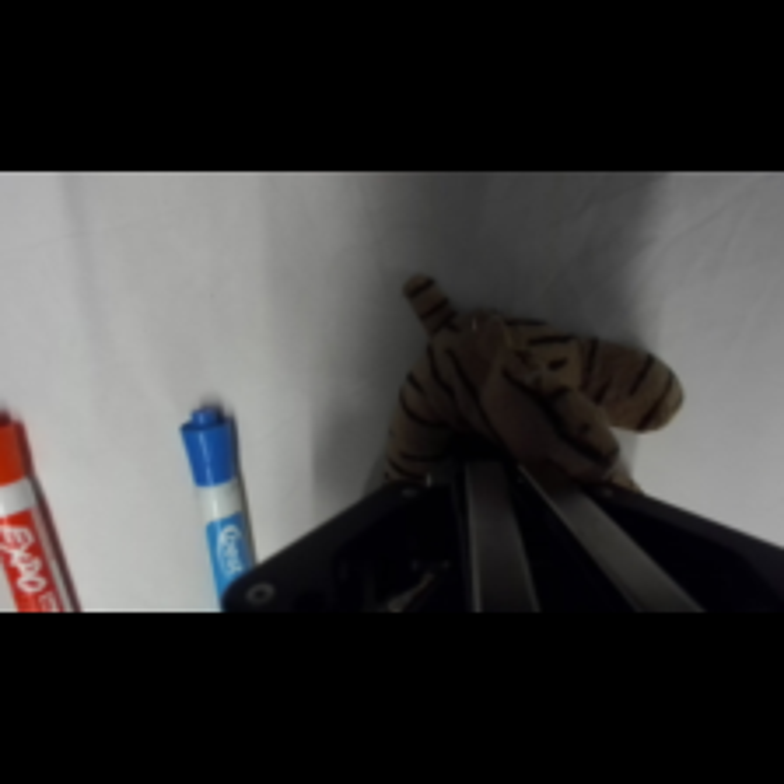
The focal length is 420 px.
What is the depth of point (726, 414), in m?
0.17
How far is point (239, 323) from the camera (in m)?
0.16
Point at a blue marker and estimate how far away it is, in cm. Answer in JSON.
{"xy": [208, 435], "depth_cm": 16.4}
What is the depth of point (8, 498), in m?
0.17
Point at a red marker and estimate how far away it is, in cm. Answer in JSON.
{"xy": [29, 558], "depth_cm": 18.0}
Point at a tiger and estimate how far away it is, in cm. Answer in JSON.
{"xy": [537, 390], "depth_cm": 12.3}
